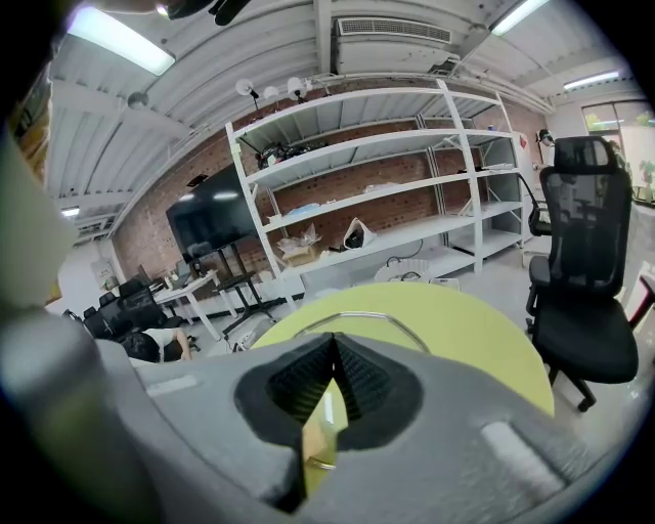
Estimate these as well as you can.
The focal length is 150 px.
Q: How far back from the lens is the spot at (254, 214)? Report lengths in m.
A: 1.172 metres
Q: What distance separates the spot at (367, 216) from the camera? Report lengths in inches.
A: 72.1 inches
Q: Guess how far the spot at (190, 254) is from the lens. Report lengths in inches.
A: 58.8 inches
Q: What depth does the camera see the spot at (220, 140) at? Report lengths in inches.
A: 59.5 inches
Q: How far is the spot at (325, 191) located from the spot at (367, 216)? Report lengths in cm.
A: 58.4 centimetres
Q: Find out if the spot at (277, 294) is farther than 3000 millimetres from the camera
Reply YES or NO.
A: NO
